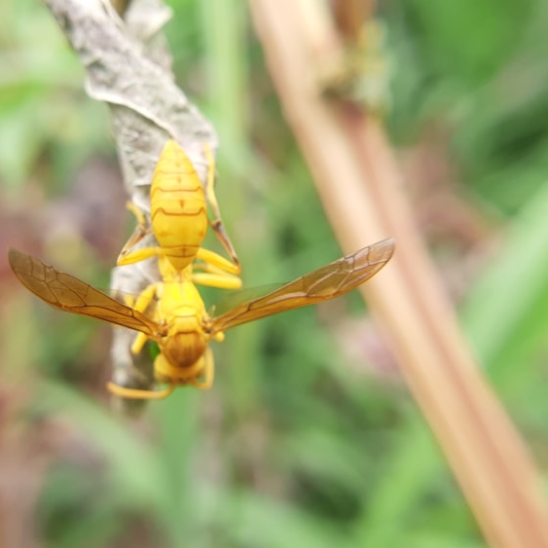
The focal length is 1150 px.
How long is the yellow insect at <189, 310> physically (metres)? Approximately 0.022 metres.
The yellow insect at <189, 310> — depth (metres)? Estimated at 0.075 metres.
